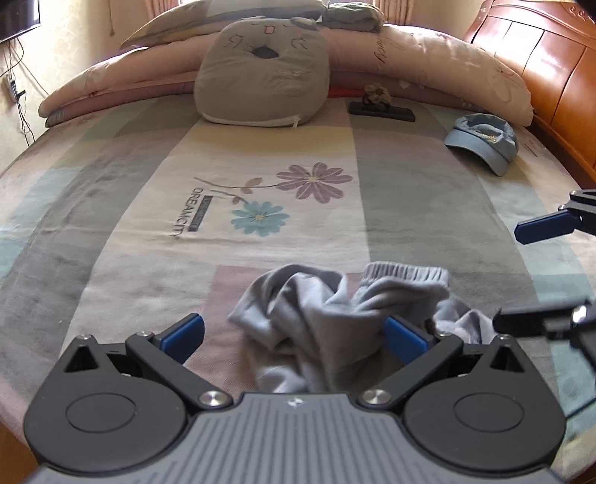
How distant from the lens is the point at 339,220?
349 mm

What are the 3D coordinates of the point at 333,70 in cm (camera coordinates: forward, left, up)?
(62.6, -10.5, 48.3)

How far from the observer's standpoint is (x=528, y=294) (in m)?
0.26

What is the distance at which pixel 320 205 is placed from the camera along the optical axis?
1.209 ft

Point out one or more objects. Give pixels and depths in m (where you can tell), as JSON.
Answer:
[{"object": "bedsheet", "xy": [111, 208], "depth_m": 0.369}, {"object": "grey garment", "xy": [320, 317]}]

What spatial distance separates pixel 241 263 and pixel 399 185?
0.873 feet

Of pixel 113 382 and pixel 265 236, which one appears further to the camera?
pixel 265 236

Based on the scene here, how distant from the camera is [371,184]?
15.68 inches

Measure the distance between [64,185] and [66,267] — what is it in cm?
27.2

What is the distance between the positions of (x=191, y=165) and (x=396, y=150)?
36.9cm

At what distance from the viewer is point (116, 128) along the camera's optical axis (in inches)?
23.32

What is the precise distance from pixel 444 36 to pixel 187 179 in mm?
920

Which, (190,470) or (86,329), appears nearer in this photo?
(190,470)

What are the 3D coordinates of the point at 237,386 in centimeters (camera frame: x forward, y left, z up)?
(21.7, 4.9, -11.7)

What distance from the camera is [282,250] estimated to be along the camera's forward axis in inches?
12.55

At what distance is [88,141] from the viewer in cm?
56.3

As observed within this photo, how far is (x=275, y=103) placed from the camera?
1.632 feet

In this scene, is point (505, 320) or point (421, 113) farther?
point (421, 113)
